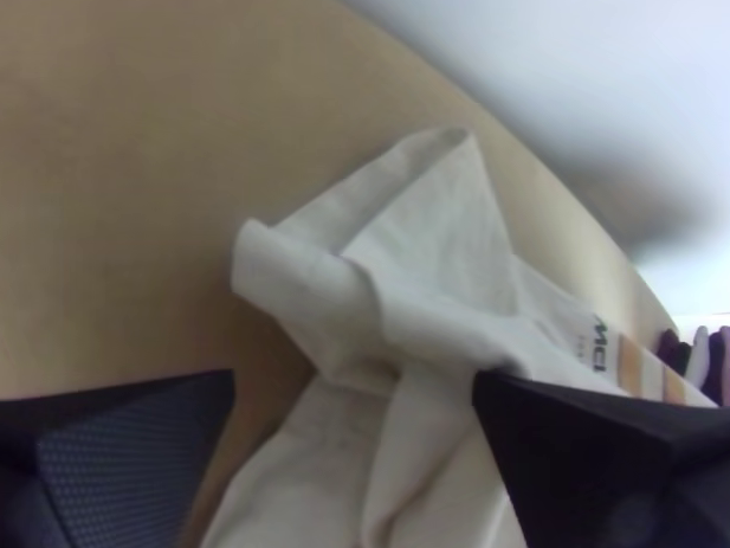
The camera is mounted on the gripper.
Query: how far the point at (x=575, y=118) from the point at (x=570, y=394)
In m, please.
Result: 0.435 m
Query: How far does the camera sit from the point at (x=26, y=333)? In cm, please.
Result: 11.7 cm
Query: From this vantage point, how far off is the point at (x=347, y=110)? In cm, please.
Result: 21.1 cm
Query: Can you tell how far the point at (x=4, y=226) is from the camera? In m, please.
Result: 0.114 m
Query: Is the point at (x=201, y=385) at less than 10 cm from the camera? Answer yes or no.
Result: yes
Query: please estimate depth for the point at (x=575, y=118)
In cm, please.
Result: 40.1 cm
